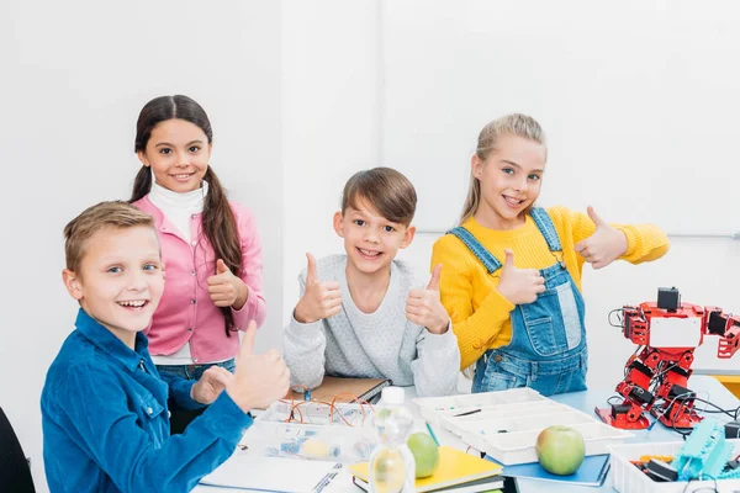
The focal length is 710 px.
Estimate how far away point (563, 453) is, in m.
1.328
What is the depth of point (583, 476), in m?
1.348
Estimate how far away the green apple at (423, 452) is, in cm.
126.6
